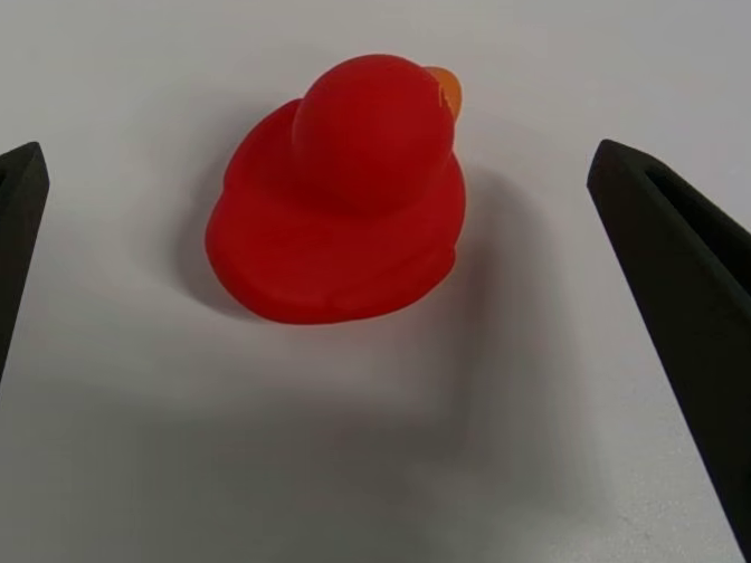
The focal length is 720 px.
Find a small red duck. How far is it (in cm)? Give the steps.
Pixel: (339, 211)
Endpoints: (327, 72), (340, 320)
Span in pixels = √((340 − 327)² + (320 − 72)²) = 248 px
True span ≈ 4.4 cm
Depth = focal length × true span ÷ span in pixels = 720 × 4.4 ÷ 248 = 12.8 cm
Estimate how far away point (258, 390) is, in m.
0.141
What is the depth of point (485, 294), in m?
0.141
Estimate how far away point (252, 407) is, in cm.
14.0
